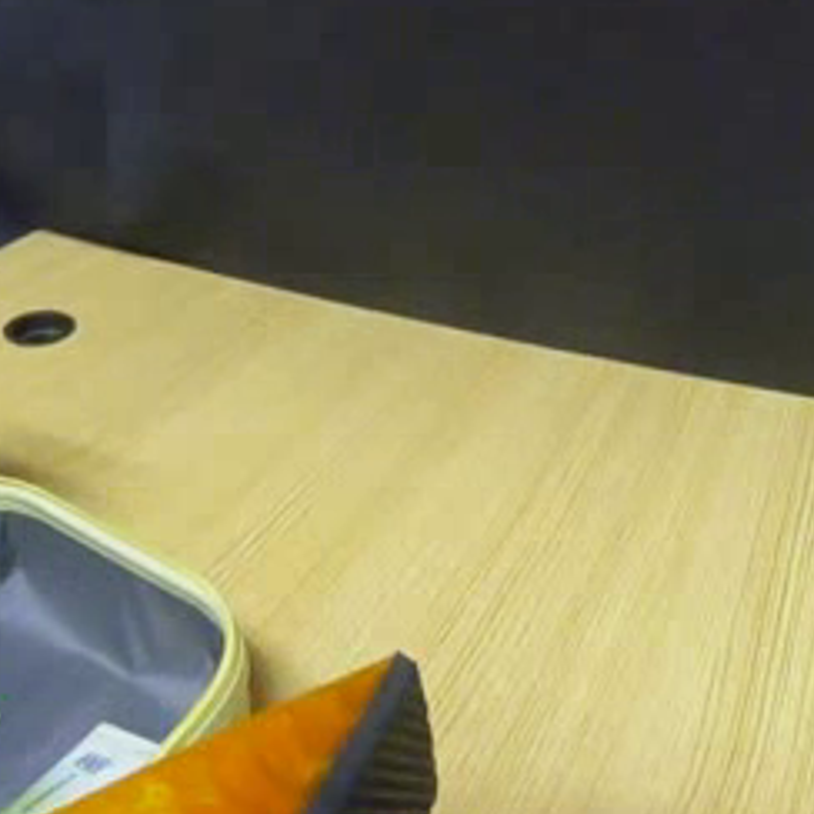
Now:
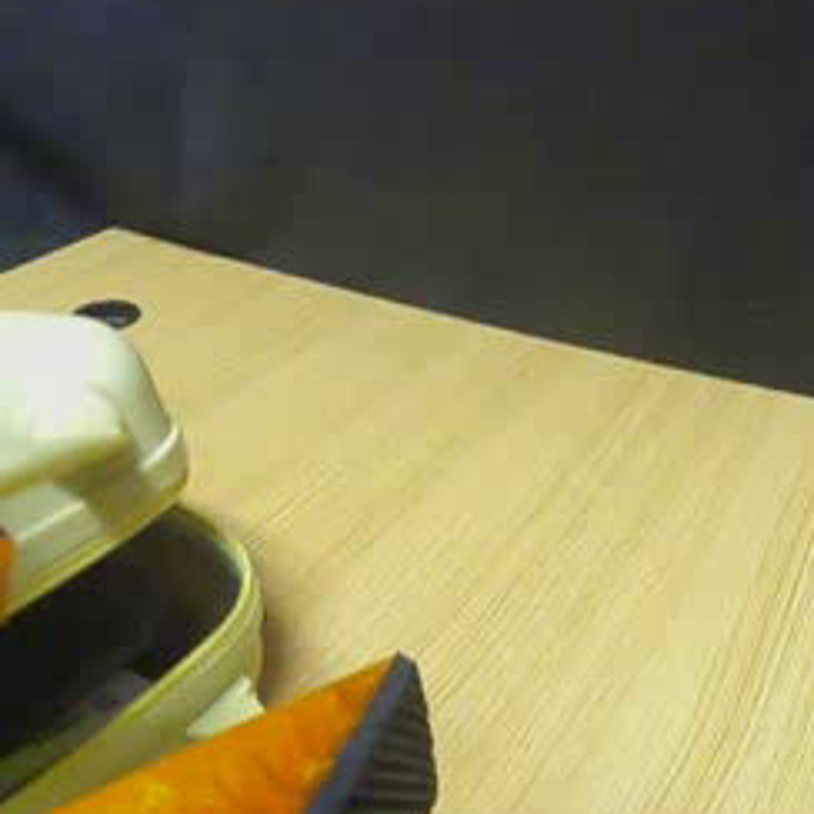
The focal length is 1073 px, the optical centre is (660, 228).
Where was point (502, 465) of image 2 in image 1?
[472, 476]
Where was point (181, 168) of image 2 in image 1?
[114, 169]
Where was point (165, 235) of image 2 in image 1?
[98, 238]
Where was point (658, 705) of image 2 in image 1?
[665, 725]
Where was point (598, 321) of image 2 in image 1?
[557, 319]
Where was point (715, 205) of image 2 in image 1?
[680, 199]
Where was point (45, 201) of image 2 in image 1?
out of view
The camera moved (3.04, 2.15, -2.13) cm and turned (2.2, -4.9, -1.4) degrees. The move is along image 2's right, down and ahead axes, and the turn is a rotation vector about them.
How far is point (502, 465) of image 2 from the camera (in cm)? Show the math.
In image 1: (472, 476)
Lens distortion: too large to triangulate
Depth ≈ 58.1 cm
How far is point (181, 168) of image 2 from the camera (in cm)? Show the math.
In image 1: (114, 169)
Lens distortion: too large to triangulate
Depth ≈ 76.7 cm
